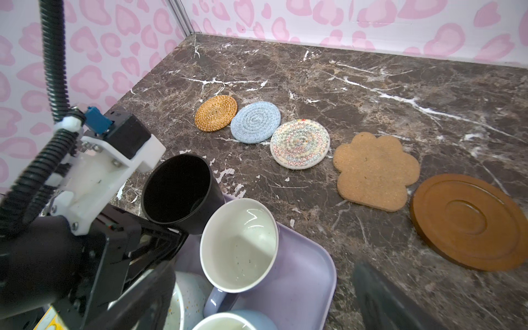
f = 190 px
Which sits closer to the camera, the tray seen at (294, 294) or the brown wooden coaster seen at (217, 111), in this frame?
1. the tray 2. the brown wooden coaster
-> 1
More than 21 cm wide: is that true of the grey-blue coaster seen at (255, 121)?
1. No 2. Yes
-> 1
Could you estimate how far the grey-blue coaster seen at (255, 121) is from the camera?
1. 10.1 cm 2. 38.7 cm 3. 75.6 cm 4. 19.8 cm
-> 2
